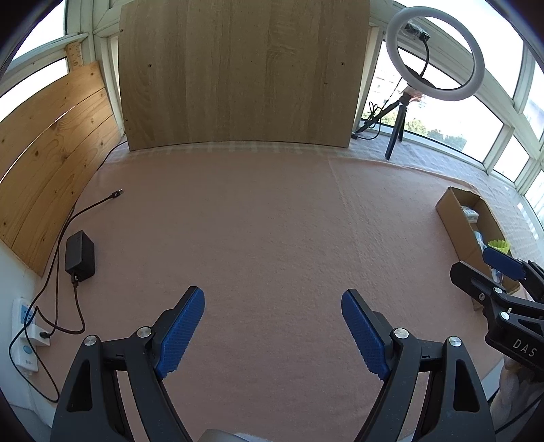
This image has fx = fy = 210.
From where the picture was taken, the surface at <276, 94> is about 36.6 cm away.
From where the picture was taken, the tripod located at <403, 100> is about 39.7 cm away.
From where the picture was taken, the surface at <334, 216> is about 31.9 cm away.
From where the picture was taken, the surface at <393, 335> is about 6.8 cm away.
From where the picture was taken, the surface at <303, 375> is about 18.3 cm away.
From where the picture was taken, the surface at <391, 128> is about 56.6 cm away.
